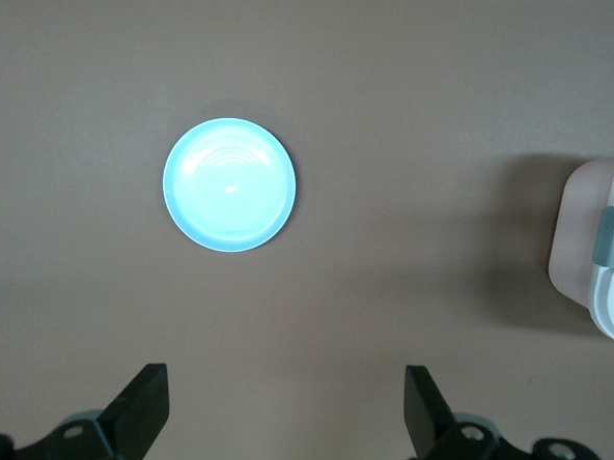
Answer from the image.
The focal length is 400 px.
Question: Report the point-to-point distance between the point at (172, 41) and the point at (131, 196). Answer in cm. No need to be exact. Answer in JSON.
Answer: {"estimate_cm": 22}

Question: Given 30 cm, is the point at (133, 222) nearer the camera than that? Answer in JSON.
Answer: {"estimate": false}

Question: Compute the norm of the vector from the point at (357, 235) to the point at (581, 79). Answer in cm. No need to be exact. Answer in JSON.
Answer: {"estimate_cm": 37}

